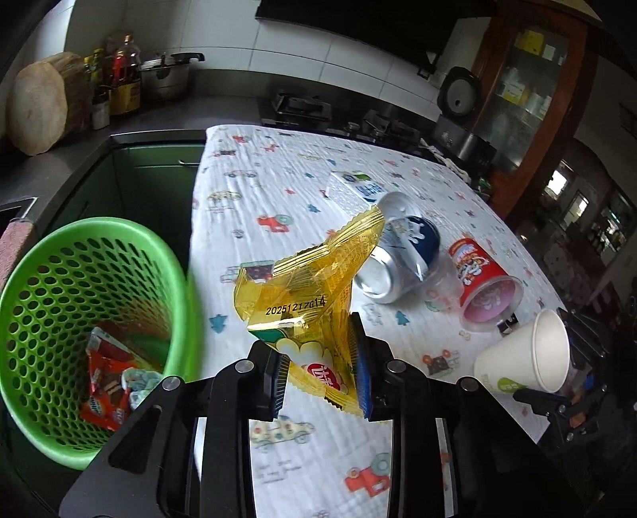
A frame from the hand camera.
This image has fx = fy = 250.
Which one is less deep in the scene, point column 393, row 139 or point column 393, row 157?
Point column 393, row 157
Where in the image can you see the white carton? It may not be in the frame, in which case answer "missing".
column 350, row 189
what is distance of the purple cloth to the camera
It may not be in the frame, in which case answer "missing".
missing
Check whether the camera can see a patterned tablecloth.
Yes
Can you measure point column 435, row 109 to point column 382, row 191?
125.8 centimetres
